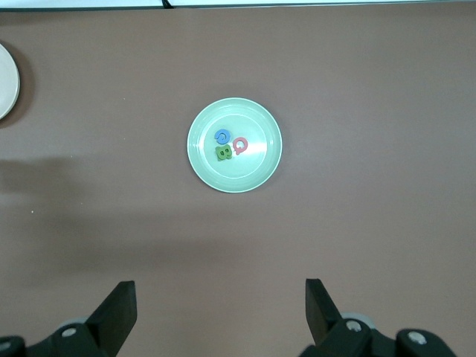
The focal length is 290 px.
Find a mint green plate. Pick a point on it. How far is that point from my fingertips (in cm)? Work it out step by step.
Where the fingertips would meet: at (220, 284), depth ≈ 16.4 cm
Mint green plate: at (247, 170), depth ≈ 61.8 cm
Ahead = object depth - fingertip depth = 61.8 - 16.4 = 45.4 cm
Right of the fingertips ≈ 2.7 cm
Down from the fingertips ≈ -7.9 cm
Distance = √(ahead² + right² + down²) = √(45.4² + 2.7² + (-7.9)²) = 46.2 cm
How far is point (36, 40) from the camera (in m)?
0.63
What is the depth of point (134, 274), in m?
0.63
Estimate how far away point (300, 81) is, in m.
0.62
